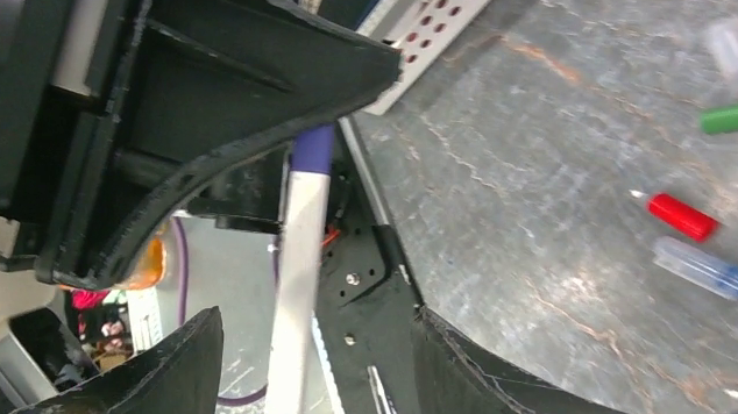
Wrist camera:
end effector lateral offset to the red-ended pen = Right by 187 millimetres
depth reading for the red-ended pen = 249 millimetres
